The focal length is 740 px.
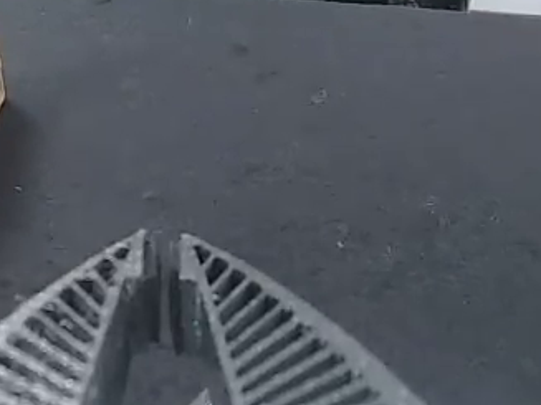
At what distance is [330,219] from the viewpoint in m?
0.304

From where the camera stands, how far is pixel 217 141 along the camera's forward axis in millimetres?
338

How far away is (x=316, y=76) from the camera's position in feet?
1.226

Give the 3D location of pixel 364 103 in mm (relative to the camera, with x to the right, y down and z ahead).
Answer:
(45, -48, 358)

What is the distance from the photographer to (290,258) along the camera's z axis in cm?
28.9

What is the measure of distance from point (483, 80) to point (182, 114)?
150 millimetres

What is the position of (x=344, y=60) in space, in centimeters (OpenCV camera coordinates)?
(3.9, -7.4, 38.5)

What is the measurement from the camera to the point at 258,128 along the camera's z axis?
1.132 ft

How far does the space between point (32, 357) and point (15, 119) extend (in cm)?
27.2

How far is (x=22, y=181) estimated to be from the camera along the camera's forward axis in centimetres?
31.9

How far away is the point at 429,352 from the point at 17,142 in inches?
7.90

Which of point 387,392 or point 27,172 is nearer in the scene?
point 387,392

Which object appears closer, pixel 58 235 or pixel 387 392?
pixel 387 392

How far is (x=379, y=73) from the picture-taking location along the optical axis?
1.234 feet

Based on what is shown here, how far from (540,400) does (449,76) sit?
17.8 cm

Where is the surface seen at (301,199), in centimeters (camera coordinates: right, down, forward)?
(1.3, -0.1, 31.1)

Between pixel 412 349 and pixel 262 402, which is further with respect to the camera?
pixel 412 349

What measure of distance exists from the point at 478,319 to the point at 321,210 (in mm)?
74

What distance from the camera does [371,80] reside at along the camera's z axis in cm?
37.1

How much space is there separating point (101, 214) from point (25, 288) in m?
0.044

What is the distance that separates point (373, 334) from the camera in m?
0.264
